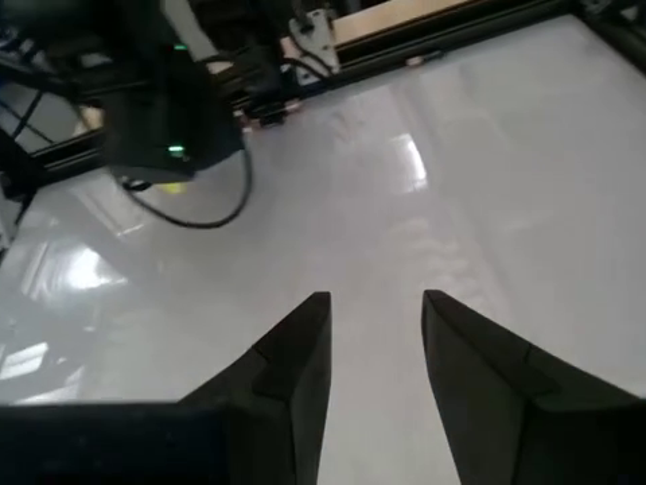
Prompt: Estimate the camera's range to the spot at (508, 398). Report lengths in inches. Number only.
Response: 2.4

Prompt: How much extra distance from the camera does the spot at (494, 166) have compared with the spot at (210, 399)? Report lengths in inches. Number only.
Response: 13.0

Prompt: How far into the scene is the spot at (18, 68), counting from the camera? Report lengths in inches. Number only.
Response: 18.4

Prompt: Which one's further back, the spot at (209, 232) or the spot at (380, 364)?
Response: spot at (209, 232)

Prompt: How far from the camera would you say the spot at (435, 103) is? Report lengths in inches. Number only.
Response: 18.5

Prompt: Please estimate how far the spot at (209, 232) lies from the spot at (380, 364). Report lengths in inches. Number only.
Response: 9.2

